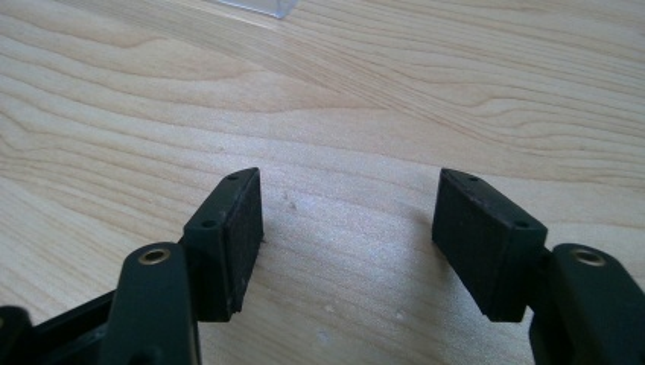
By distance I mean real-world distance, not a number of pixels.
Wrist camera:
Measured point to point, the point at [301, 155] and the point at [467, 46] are 9.6 centimeters apart.
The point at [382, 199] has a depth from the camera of 11.1 centimeters.
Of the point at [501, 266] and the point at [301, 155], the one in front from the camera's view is the point at [501, 266].
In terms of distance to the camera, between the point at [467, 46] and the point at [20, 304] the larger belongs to the point at [467, 46].
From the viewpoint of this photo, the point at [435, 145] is 12.3 centimeters away.
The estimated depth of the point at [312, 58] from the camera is 14.5 centimeters.
